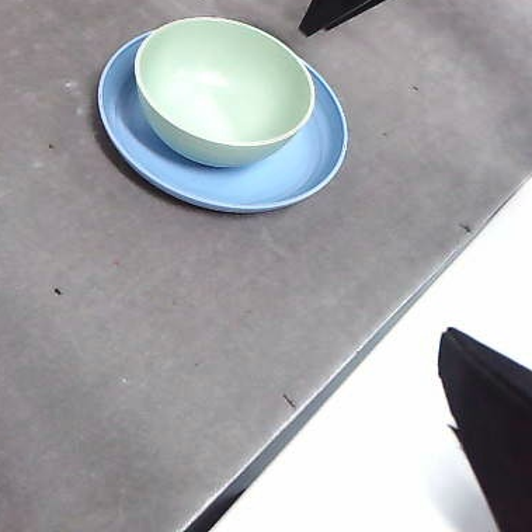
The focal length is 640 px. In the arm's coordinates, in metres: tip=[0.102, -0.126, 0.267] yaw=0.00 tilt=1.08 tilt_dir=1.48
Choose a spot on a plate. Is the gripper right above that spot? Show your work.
Plate: pixel (301, 159)
Going straight down, the gripper lands: below the image
Offset right in the image: about 0.115 m
Offset up in the image: about 0.296 m
Image right, in the arm's axes = (cos(yaw), sin(yaw)) = (cos(0.00), sin(0.00)) = (1.000, 0.000)
Image up, in the arm's axes = (-sin(yaw), cos(yaw)) = (0.000, 1.000)
Move = offset right * image right + offset up * image up = 0.115 * (1.000, 0.000) + 0.296 * (0.000, 1.000) = (0.115, 0.296) m
Goal = tip + move = (0.102, -0.126) + (0.115, 0.296) = (0.217, 0.170) m
Distance to move = sqrt(0.115^2 + 0.296^2) = 0.318 m
Lined up (within 0.02 m)? 0.318 >= 0.02, so no
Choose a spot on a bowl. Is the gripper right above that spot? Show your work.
Bowl: pixel (216, 90)
Going straight down, the gripper lands: below the image
Offset right in the image: about 0.047 m
Offset up in the image: about 0.365 m
Image right, in the arm's axes = (cos(yaw), sin(yaw)) = (cos(0.00), sin(0.00)) = (1.000, 0.000)
Image up, in the arm's axes = (-sin(yaw), cos(yaw)) = (0.000, 1.000)
Move = offset right * image right + offset up * image up = 0.047 * (1.000, 0.000) + 0.365 * (0.000, 1.000) = (0.047, 0.365) m
Goal = tip + move = (0.102, -0.126) + (0.047, 0.365) = (0.149, 0.239) m
Distance to move = sqrt(0.047^2 + 0.365^2) = 0.368 m
Lined up (within 0.02 m)? 0.368 >= 0.02, so no
